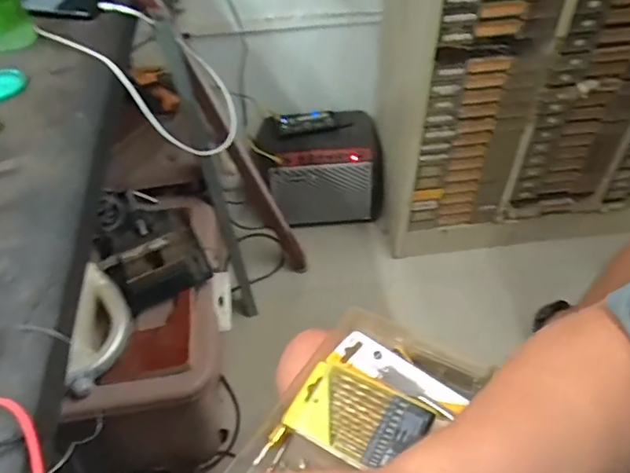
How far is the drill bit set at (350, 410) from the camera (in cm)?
49.5
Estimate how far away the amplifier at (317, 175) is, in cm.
145.4
